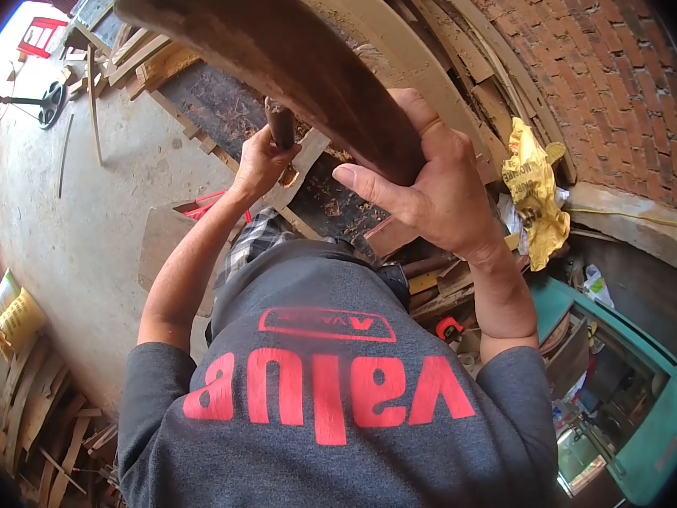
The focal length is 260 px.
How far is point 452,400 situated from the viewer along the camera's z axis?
171 millimetres

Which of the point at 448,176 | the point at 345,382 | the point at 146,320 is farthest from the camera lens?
the point at 146,320

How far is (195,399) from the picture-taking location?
146 mm

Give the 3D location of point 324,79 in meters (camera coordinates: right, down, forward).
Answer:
(-0.006, -0.081, 0.102)

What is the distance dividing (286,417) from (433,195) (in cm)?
17.4

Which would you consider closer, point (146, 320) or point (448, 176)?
point (448, 176)

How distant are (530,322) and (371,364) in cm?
20.9

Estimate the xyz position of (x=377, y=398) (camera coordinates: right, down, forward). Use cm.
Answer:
(2.9, 10.5, 16.9)

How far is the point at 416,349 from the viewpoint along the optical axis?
0.203 meters

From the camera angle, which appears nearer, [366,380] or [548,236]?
[366,380]

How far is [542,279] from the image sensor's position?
1.336 meters

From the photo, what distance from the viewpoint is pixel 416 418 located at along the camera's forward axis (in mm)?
159

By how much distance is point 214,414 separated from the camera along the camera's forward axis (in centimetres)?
14.3

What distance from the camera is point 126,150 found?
3.130 feet

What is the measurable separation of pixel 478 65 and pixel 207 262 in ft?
4.233

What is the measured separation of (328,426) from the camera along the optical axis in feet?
0.461

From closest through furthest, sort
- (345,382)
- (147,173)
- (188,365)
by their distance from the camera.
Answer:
1. (345,382)
2. (188,365)
3. (147,173)

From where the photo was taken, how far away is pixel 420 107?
0.131 meters

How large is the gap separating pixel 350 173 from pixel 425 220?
0.058 metres

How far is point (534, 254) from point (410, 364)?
52.57 inches

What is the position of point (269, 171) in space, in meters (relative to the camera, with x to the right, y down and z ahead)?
(-0.093, -0.111, 0.332)

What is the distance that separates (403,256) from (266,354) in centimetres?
49.2

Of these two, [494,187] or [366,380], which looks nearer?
[366,380]
